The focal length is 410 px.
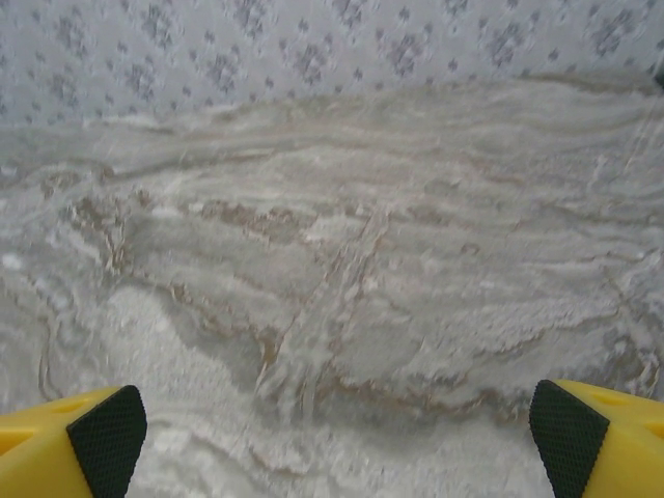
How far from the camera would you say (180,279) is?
1.157 ft

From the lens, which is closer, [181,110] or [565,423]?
[565,423]

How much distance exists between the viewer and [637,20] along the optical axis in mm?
443

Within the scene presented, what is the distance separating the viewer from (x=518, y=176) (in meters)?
0.377

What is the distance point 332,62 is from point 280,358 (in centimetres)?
36.9

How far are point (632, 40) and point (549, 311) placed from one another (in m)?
0.379

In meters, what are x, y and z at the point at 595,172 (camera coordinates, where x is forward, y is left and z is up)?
(0.367, -0.239, 0.070)

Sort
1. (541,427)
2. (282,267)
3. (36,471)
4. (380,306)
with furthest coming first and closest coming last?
(282,267) → (380,306) → (541,427) → (36,471)

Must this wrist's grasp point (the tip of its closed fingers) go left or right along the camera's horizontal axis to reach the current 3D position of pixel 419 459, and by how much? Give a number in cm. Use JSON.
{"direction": "right", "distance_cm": 5.0}

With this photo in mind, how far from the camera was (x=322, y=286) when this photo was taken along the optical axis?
327 mm

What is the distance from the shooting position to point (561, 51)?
470 mm

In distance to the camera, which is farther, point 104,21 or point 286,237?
point 104,21

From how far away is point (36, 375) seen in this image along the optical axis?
31.1 cm

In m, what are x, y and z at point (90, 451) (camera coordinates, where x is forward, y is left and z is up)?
(0.075, 0.046, -0.038)

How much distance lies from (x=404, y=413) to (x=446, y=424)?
27 mm

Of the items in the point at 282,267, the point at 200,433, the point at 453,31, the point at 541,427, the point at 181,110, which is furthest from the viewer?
the point at 181,110

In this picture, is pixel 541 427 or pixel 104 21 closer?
pixel 541 427

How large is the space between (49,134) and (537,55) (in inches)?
25.24

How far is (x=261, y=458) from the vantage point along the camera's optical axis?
25.1 cm

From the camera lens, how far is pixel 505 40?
1.523 ft

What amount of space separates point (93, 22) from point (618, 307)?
609mm

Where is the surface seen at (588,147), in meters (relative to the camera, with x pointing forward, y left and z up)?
(0.389, -0.248, 0.099)

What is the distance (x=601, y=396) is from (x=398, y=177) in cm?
33.3

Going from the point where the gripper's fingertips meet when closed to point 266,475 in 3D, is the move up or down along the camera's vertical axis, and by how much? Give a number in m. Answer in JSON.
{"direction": "down", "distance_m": 0.102}

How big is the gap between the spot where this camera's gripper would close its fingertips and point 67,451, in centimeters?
5.3

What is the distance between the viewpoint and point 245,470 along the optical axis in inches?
9.75

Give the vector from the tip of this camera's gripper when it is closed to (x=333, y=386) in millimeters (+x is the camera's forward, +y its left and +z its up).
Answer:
(181, 1, -57)
